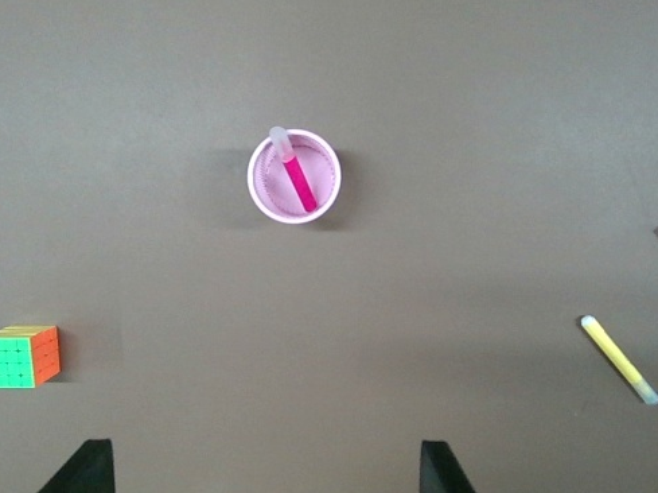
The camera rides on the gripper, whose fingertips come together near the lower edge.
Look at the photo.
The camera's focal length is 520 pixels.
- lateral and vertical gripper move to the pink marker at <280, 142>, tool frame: left by 10mm and up by 159mm
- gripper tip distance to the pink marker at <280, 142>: 382mm
